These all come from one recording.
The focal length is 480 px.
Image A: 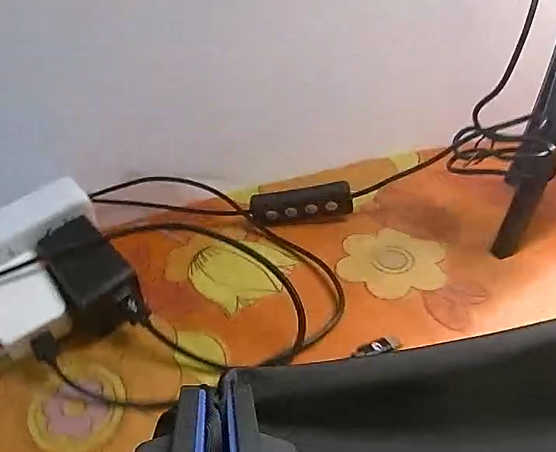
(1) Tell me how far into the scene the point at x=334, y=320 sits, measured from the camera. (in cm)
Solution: 25
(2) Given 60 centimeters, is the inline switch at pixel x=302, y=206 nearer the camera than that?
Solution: Yes.
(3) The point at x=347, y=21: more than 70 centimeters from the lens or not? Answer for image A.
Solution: No.
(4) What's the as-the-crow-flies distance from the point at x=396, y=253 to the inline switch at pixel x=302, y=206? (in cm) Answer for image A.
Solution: 7
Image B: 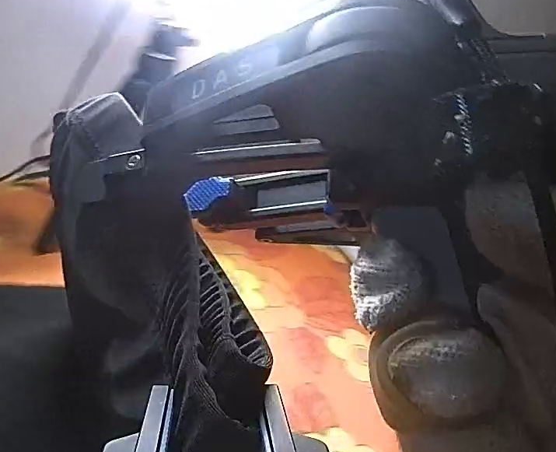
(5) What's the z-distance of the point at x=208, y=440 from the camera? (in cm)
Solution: 10
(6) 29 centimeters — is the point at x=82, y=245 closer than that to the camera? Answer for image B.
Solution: Yes.
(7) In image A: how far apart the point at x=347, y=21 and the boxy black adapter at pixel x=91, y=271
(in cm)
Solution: 24
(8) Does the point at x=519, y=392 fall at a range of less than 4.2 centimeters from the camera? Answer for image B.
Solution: No.
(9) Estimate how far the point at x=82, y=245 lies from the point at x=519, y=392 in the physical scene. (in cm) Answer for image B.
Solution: 17
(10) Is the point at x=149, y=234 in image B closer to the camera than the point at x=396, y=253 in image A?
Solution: Yes.
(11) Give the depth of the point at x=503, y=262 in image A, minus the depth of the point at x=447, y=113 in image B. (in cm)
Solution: 17
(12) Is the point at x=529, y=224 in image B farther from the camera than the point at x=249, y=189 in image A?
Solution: No.
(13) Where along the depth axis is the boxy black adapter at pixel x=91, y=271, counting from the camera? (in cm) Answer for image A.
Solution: 25
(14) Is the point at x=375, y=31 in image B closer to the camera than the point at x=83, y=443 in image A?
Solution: Yes.
